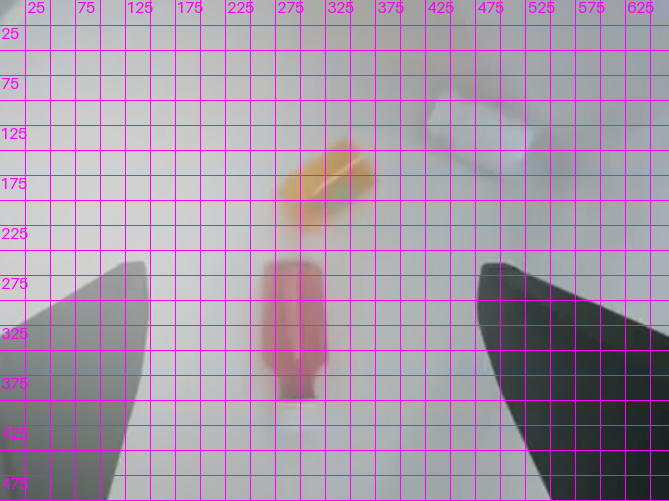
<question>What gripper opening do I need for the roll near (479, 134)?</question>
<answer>0.048 m</answer>
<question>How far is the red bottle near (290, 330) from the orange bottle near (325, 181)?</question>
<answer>0.106 m</answer>
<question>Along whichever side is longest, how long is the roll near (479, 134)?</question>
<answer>0.078 m</answer>
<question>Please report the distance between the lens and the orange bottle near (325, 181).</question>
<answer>0.434 m</answer>
